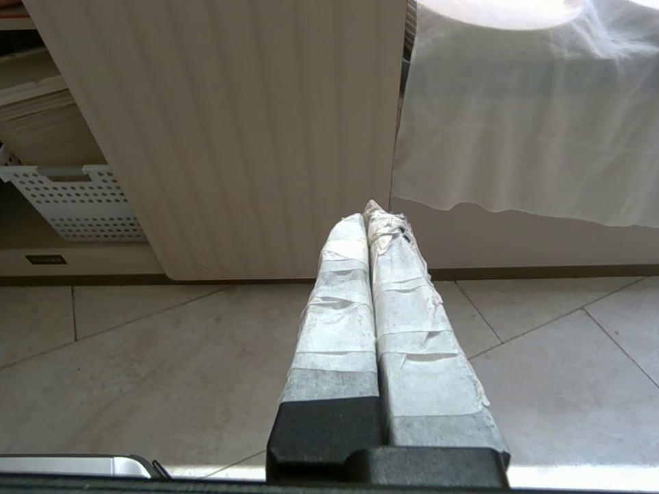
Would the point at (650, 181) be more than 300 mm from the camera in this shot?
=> Yep.
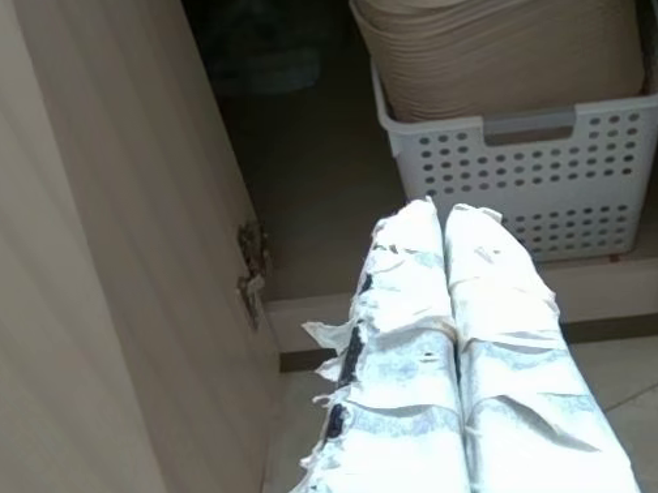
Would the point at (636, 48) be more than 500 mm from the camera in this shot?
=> Yep.
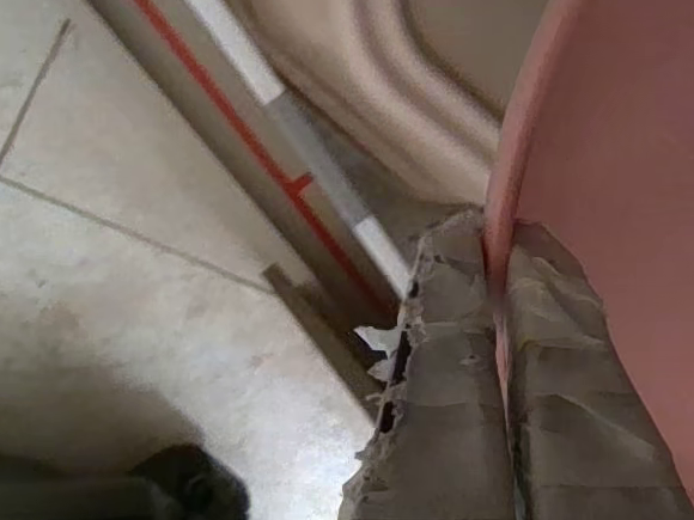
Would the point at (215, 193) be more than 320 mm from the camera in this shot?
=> Yep.
